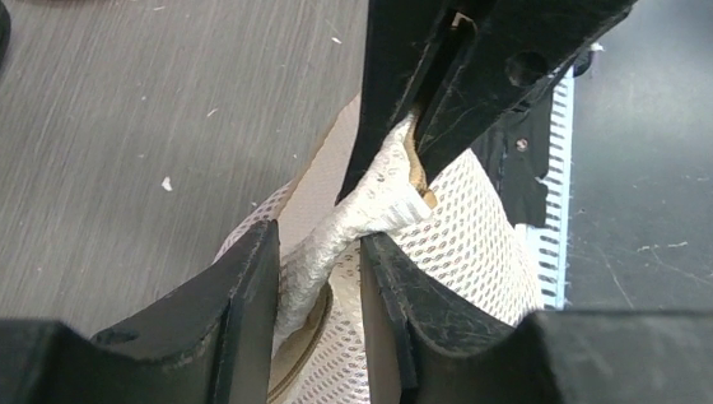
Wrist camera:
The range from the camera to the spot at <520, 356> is 3.8 cm.
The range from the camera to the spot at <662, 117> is 54.9 cm.
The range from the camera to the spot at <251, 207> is 40.0 cm.
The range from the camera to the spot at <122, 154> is 38.0 cm.
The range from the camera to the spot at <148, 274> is 36.7 cm.
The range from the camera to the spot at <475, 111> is 12.8 cm.
